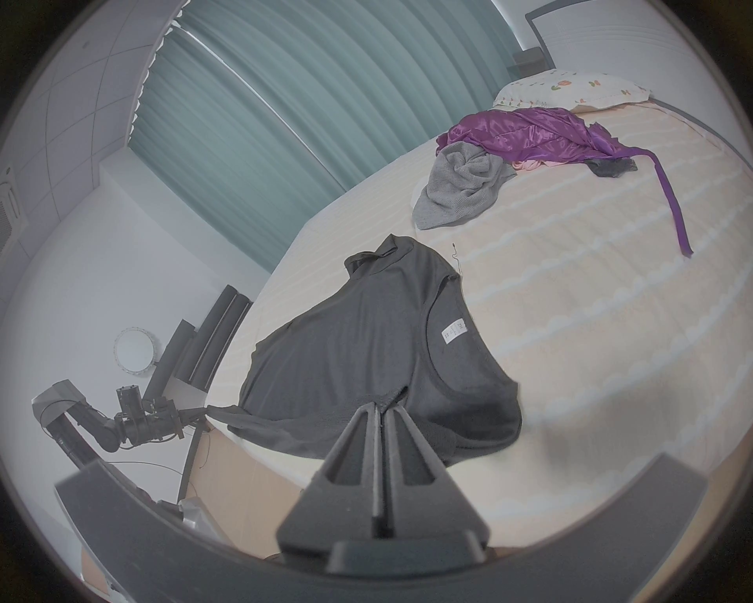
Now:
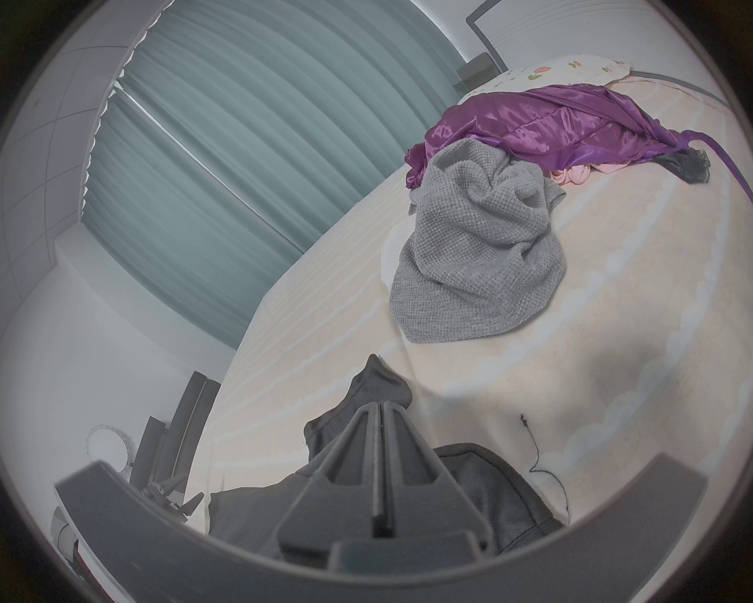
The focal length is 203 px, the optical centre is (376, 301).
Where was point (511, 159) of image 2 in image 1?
[485, 153]
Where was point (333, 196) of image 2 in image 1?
[380, 145]
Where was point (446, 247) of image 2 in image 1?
[440, 187]
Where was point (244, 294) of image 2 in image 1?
[284, 220]
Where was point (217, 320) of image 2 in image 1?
[254, 242]
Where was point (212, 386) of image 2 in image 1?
[242, 300]
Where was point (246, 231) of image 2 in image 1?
[296, 164]
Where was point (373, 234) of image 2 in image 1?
[410, 182]
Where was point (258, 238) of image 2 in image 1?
[306, 172]
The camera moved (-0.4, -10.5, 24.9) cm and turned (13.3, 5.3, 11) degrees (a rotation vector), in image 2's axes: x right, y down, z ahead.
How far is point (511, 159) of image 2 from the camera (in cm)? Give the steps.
Same point in image 1: (485, 153)
Lens distortion: too large to triangulate
Estimated depth: about 16.3 cm
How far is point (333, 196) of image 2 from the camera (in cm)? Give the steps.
Same point in image 1: (380, 145)
Lens distortion: too large to triangulate
Estimated depth: about 122.3 cm
